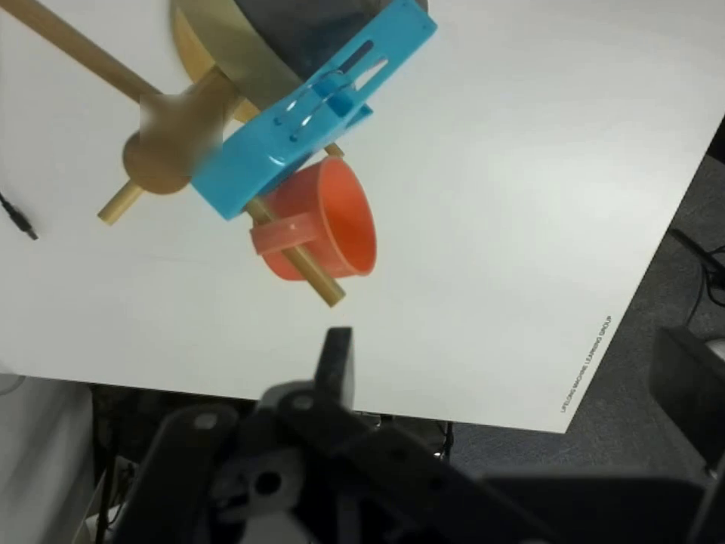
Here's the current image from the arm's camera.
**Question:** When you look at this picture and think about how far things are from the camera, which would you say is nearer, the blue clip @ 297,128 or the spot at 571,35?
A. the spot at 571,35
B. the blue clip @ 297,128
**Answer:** B

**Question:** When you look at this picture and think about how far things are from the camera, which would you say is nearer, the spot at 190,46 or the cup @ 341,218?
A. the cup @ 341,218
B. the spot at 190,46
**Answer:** A

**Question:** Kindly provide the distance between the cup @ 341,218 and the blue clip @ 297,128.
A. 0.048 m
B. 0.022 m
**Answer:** A

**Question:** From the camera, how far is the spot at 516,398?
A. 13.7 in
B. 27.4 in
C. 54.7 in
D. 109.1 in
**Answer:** B

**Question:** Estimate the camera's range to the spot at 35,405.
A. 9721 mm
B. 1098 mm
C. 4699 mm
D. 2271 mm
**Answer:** B

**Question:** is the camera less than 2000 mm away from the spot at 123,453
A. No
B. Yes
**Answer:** B

